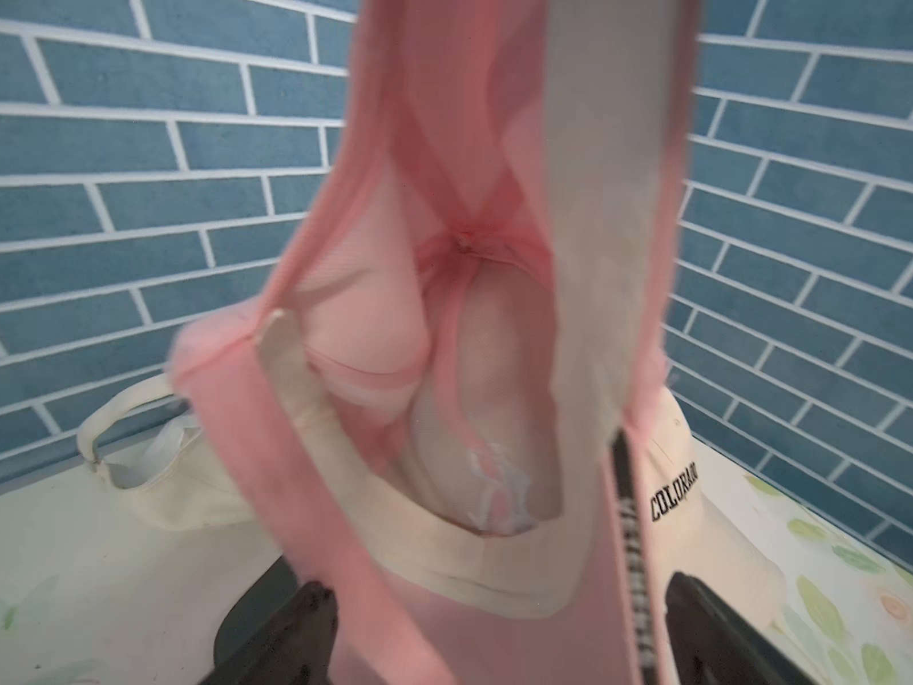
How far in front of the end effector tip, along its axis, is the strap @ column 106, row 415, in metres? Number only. 0.123
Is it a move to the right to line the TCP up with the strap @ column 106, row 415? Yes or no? No.
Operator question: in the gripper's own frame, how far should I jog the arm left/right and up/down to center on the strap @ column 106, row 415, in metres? left: 0.226 / down: 0.034
